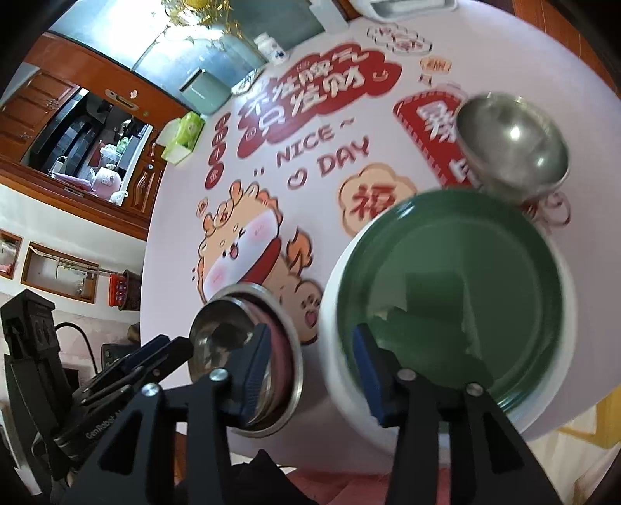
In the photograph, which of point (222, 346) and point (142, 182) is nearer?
point (222, 346)

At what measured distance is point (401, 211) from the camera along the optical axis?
160 mm

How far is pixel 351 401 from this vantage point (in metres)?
0.172

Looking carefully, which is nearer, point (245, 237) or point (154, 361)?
point (154, 361)

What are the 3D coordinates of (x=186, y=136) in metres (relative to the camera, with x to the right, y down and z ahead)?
(-0.336, -0.351, 0.503)

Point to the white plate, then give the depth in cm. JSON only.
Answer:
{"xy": [337, 373], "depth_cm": 18.6}

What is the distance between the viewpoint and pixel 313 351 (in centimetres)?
22.4

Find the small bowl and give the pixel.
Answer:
(512,143)

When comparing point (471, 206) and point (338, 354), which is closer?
point (471, 206)

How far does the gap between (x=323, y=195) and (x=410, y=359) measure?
0.195 m

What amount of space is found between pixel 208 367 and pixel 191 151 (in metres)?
0.564

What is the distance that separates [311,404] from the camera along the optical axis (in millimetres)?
211

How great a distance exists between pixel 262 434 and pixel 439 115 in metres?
0.383

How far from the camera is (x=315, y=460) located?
7.48 inches

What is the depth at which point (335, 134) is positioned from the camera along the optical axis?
0.916 ft

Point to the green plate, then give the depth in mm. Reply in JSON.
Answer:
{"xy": [454, 287], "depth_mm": 146}

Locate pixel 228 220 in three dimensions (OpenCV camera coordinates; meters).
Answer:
(-0.128, -0.072, 0.344)

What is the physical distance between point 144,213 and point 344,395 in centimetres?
157.8

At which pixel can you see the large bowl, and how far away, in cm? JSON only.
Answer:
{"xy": [295, 363], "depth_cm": 17.5}

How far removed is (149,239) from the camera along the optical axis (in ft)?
1.747

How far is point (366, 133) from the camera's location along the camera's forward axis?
25.5 centimetres
